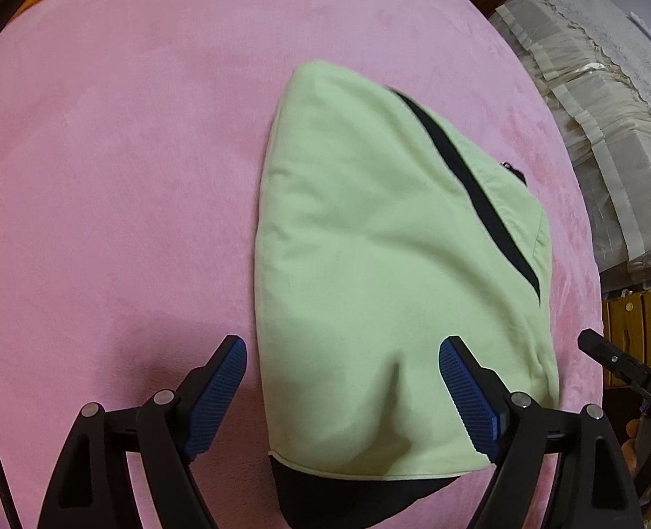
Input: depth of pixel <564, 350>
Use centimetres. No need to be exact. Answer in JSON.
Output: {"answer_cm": 27}
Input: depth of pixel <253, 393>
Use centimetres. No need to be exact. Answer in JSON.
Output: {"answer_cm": 16}
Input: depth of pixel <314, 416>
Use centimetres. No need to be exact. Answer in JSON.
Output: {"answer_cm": 15}
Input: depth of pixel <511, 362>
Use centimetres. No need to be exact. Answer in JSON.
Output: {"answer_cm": 21}
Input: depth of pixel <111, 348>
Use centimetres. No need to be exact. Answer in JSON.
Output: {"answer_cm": 14}
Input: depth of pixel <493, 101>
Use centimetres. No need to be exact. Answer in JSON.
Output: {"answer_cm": 36}
